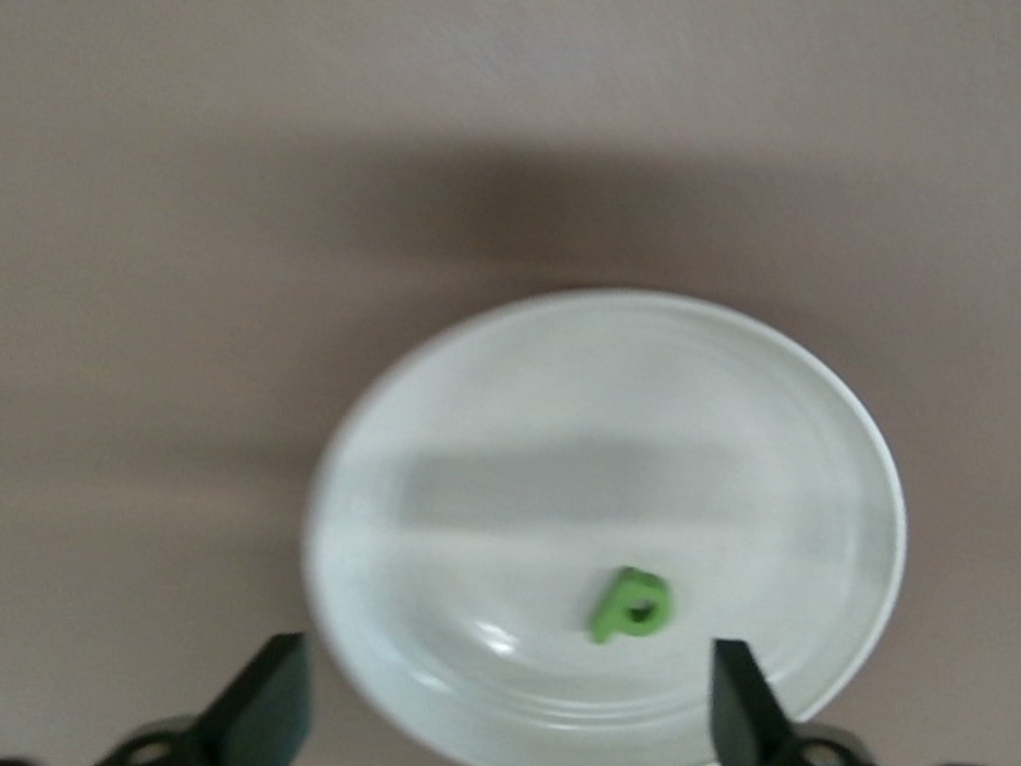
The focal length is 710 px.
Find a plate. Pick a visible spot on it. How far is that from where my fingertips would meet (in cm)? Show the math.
Where the fingertips would meet: at (517, 656), depth ≈ 16.4 cm
Plate: at (573, 439), depth ≈ 24.1 cm
Ahead = object depth - fingertip depth = 24.1 - 16.4 = 7.7 cm
Right of the fingertips ≈ 1.4 cm
Down from the fingertips ≈ -4.5 cm
Distance = √(ahead² + right² + down²) = √(7.7² + 1.4² + (-4.5)²) = 9.0 cm
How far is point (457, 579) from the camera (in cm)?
26.2
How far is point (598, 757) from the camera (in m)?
0.279
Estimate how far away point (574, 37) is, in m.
0.199
